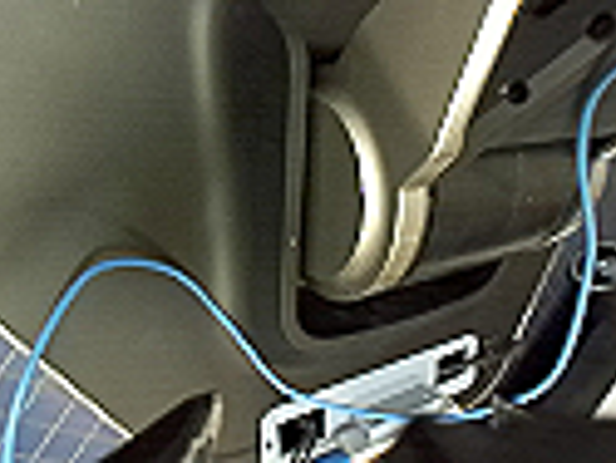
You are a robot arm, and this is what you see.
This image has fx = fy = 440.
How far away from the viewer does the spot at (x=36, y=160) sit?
7.8 in.
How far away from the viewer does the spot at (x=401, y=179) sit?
7.8 in.
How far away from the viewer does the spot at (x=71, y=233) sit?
8.3 in.
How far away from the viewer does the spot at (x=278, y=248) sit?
9.7 in.
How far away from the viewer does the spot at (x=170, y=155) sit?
9.0 in.
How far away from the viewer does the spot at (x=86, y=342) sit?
8.8 in.
